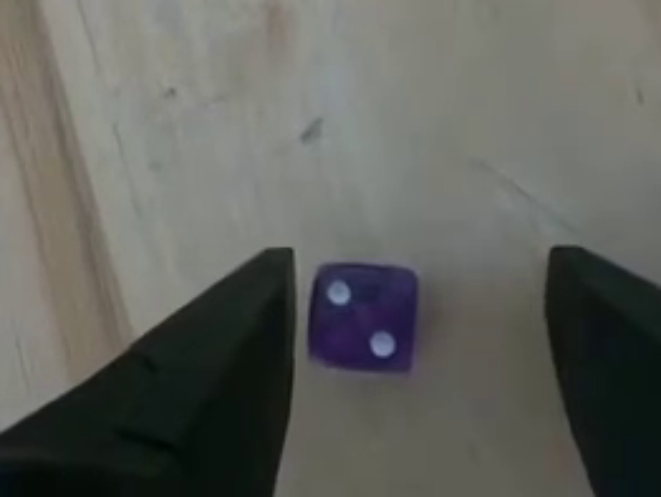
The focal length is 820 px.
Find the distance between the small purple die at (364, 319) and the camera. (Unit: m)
0.10 meters.
